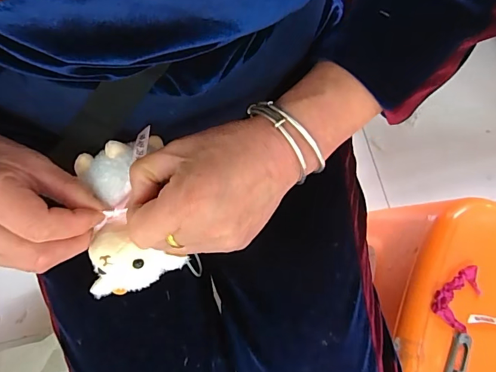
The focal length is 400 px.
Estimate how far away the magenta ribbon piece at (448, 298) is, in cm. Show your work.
Opposite edges: (475, 265), (452, 328)
Actual size: about 7.2 cm
Apparent size = sqrt((475 - 452)^2 + (328 - 265)^2) = 67 px
Depth = focal length * actual size / apparent size = 400 * 7.2 / 67 = 43.0 cm
